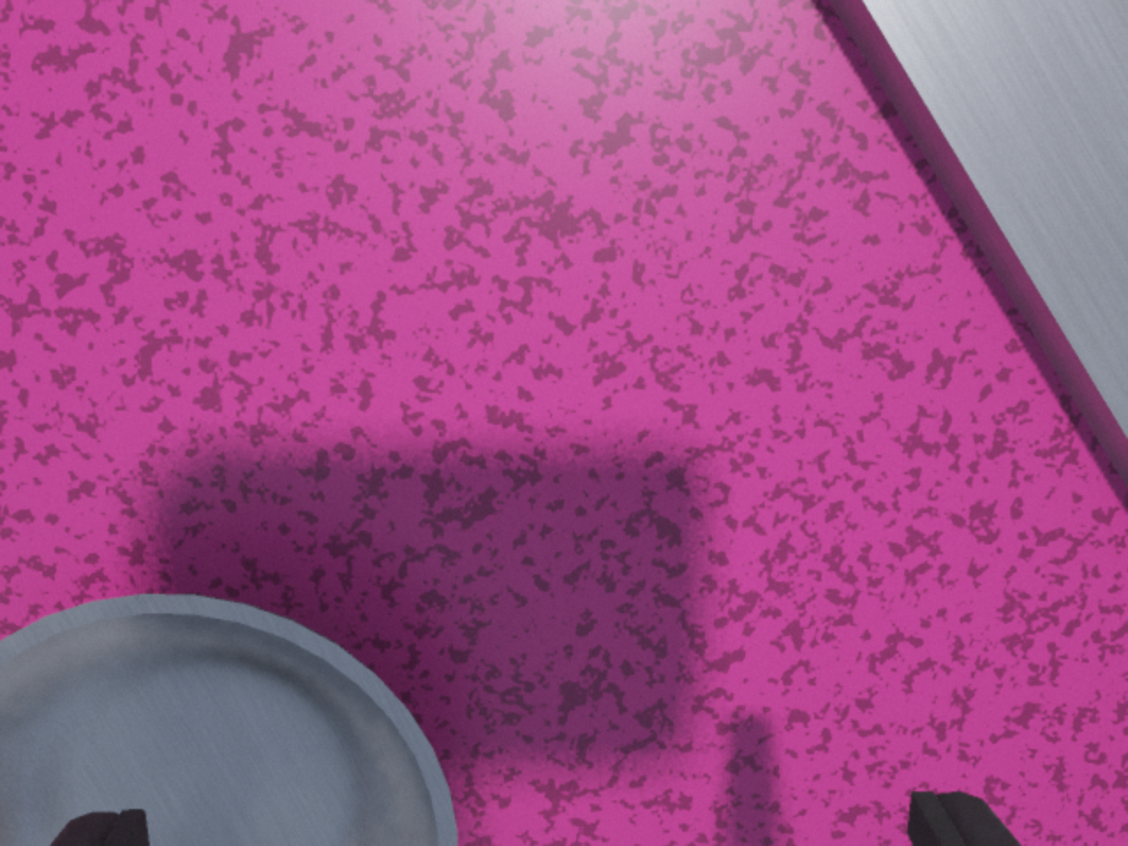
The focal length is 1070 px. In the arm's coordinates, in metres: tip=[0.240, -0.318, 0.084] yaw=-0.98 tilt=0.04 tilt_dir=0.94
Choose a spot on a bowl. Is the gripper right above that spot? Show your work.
Bowl: at (208, 730)
Going straight down, the gripper lands at: (535, 525)
Gap right in the image ≈ -0.054 m
Gap up in the image ≈ -0.034 m
Image right, in the arm's axes = (cos(yaw), sin(yaw)) = (cos(-0.98), sin(-0.98)) = (0.557, -0.830)
Image up, in the arm's axes = (-sin(yaw), cos(yaw)) = (0.830, 0.557)
Move = gap right · image right + gap up · image up = -0.054 · (0.557, -0.830) + (-0.034) · (0.830, 0.557) = (-0.058, 0.026) m
Target = tip + move = (0.240, -0.318) + (-0.058, 0.026) = (0.182, -0.292) m
Length of the move = √((-0.058)² + 0.026²) = 0.064 m
Lined up (within 0.02 m)? 0.064 ≥ 0.02, so no
